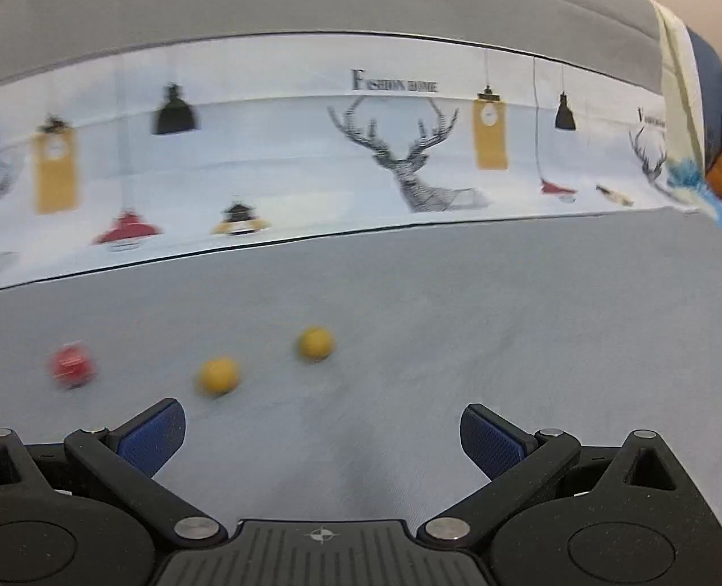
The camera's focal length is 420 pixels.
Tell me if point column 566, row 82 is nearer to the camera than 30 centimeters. no
